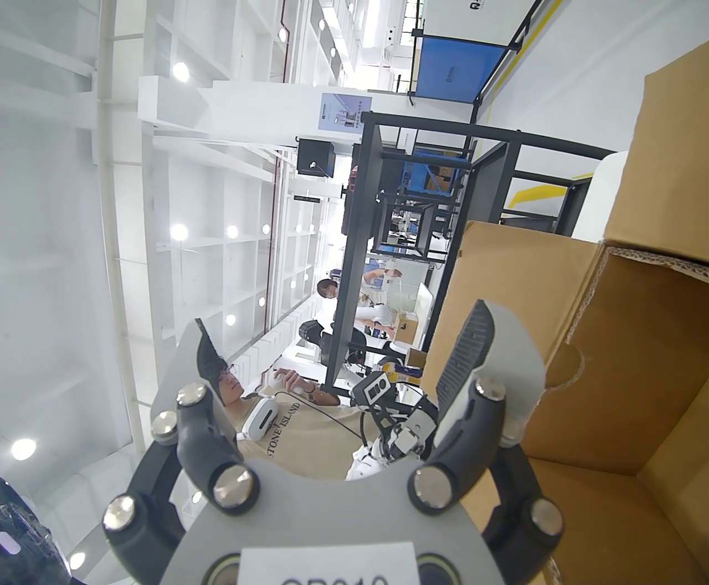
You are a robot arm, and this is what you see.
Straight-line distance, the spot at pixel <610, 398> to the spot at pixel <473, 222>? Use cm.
21.2 centimetres

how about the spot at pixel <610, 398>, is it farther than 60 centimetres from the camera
nope

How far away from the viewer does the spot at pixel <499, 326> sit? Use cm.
8.2 centimetres

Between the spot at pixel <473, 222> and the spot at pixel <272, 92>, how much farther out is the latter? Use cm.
309.1 centimetres

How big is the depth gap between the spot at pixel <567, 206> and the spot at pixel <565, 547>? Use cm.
70.5 centimetres

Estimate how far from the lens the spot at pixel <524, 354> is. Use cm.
7.7 centimetres

